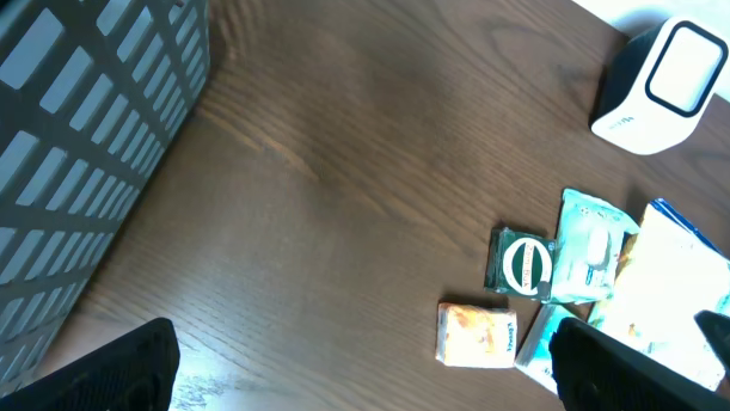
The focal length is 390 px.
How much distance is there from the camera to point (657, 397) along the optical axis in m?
0.06

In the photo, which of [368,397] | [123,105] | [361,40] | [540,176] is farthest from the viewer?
[540,176]

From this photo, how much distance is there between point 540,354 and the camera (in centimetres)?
37.2

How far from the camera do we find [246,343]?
13.24 inches

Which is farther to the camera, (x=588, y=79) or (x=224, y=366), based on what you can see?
(x=588, y=79)

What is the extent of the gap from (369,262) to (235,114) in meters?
0.19

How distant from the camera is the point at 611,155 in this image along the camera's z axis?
1.502 ft

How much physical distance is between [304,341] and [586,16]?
0.50 m

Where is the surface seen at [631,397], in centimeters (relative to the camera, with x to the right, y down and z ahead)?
(4.5, 3.2, 6.5)

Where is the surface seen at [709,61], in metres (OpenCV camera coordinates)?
(0.357, -0.150, 0.402)

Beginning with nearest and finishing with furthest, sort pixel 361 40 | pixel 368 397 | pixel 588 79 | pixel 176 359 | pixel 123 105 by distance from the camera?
1. pixel 176 359
2. pixel 123 105
3. pixel 368 397
4. pixel 361 40
5. pixel 588 79

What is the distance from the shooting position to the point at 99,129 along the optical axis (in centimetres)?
20.0

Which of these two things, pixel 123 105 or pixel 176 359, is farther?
pixel 123 105

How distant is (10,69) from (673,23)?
1.720ft

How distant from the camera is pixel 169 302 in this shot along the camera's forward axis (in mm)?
326

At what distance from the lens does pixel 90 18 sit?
5.91 inches

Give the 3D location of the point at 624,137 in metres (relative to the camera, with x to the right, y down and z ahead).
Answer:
(0.297, -0.077, 0.443)

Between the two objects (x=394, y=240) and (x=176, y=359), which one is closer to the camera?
(x=176, y=359)

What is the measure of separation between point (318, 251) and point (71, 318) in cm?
20.6

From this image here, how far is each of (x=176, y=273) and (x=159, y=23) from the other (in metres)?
0.21

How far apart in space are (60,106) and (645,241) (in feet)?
1.64

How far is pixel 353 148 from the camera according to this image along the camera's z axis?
1.257 ft

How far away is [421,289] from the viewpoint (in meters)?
0.38
